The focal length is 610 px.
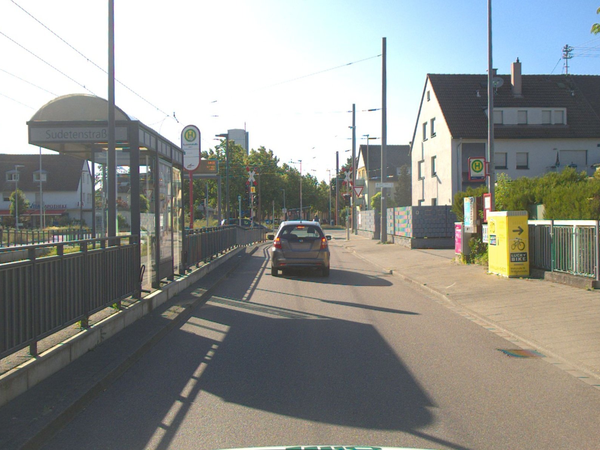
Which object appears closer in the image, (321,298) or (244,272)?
(321,298)

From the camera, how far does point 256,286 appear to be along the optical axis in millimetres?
14217

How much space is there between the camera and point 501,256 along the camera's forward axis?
14.8 meters

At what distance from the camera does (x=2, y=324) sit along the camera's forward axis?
4947 mm

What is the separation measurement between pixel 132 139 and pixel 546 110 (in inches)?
1513

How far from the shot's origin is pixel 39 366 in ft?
17.4

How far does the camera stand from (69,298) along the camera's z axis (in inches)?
254

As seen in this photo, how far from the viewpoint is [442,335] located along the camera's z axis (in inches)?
328

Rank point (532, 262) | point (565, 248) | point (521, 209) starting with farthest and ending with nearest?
point (521, 209), point (532, 262), point (565, 248)

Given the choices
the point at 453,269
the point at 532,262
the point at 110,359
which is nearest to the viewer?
the point at 110,359

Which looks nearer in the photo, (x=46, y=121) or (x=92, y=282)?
(x=92, y=282)

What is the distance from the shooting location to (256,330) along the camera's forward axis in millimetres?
8556

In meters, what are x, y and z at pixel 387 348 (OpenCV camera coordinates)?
(1.07, 1.44, 7.41)

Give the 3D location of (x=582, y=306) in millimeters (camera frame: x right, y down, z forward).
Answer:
(4603, 1270, 9837)

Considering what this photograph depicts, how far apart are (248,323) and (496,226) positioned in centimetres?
847

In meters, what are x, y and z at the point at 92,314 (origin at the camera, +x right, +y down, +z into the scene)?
(-2.63, 1.08, 7.68)

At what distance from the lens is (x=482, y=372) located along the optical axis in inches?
250

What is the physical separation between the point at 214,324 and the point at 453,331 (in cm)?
348

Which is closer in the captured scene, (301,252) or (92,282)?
(92,282)

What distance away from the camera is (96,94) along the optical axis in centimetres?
957

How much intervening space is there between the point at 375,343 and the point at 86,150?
6401 millimetres

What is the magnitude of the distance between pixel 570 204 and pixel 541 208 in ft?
6.16

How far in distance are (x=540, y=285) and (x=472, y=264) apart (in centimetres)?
578
